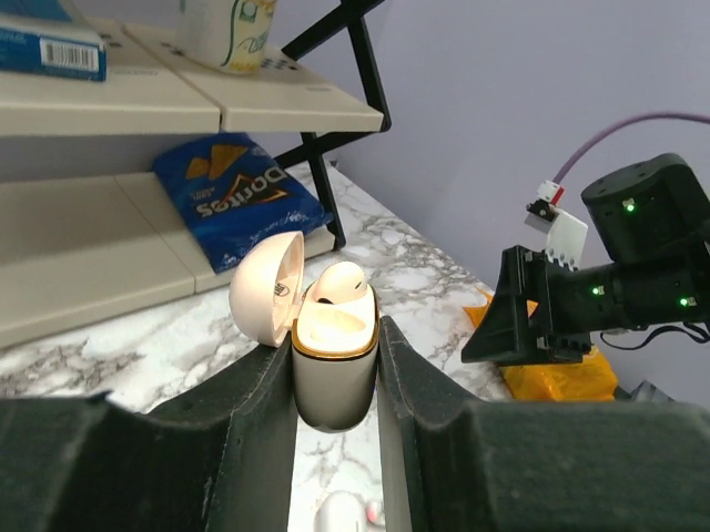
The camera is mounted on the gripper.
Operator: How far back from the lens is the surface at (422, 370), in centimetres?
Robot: 9.6 centimeters
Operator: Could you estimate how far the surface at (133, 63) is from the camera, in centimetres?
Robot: 42.4 centimeters
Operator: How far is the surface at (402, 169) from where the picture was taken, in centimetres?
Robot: 89.9 centimeters
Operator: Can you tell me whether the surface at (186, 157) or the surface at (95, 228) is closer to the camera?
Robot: the surface at (95, 228)
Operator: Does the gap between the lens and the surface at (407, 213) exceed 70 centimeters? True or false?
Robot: true
